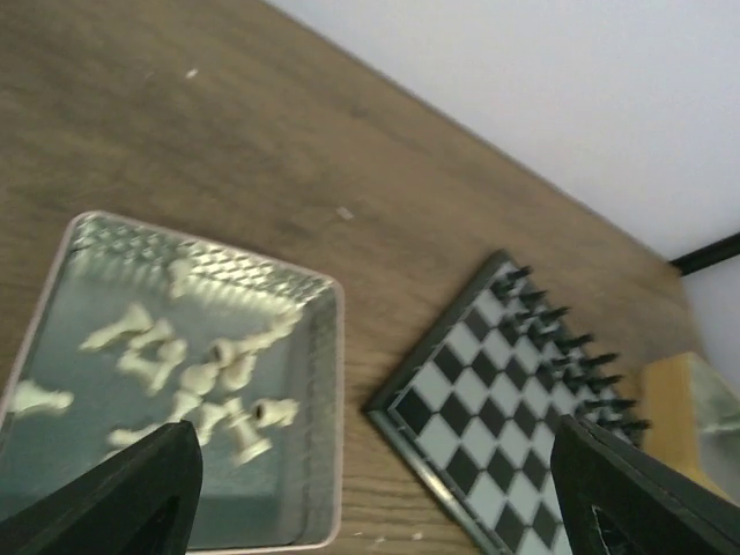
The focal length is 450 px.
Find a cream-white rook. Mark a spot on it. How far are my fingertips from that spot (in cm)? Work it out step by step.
Where the fingertips would meet: at (377, 446), depth ~ 9.5 cm
Cream-white rook: at (137, 320), depth ~ 26.9 cm
Ahead = object depth - fingertip depth = 26.9 - 9.5 = 17.4 cm
Right of the fingertips ~ -14.2 cm
Down from the fingertips ~ -1.1 cm
Straight-line distance = sqrt(ahead**2 + right**2 + down**2) = sqrt(17.4**2 + (-14.2)**2 + (-1.1)**2) = 22.5 cm
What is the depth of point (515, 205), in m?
0.622
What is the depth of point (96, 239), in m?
0.275
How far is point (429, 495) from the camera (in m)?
0.356
